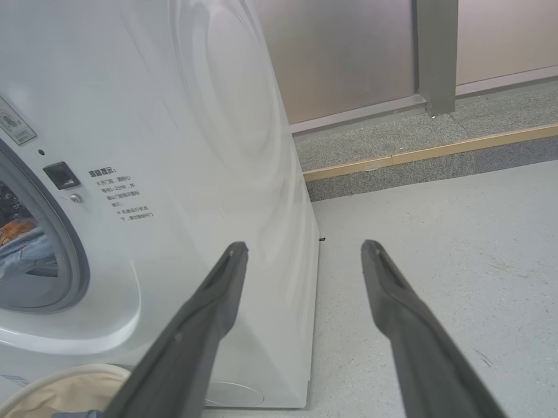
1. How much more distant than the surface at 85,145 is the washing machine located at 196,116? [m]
~0.064 meters
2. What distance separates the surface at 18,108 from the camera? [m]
~0.225 meters
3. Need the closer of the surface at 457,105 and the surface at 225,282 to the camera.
the surface at 225,282
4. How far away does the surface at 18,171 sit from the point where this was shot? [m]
~0.262 meters
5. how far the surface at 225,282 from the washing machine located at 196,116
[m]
~0.228 meters
